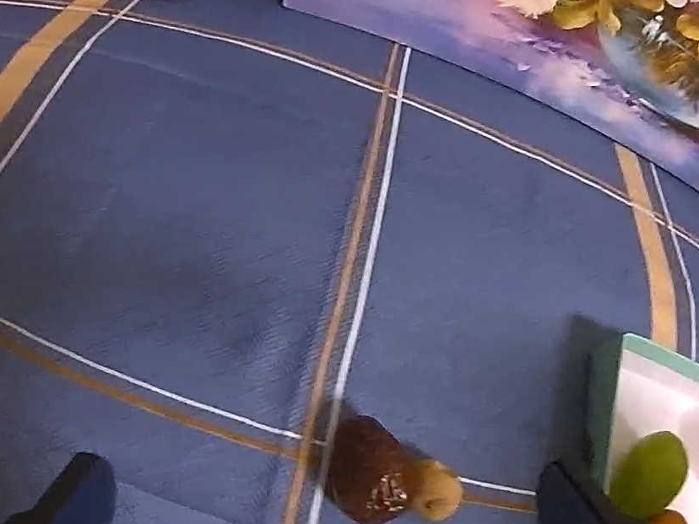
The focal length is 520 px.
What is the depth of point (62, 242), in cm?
22.3
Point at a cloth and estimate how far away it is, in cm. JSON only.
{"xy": [127, 228], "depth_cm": 23.5}
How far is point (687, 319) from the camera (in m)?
0.299
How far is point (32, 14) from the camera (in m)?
0.286
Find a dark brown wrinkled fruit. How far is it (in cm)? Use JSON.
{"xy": [371, 479], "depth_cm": 18.6}
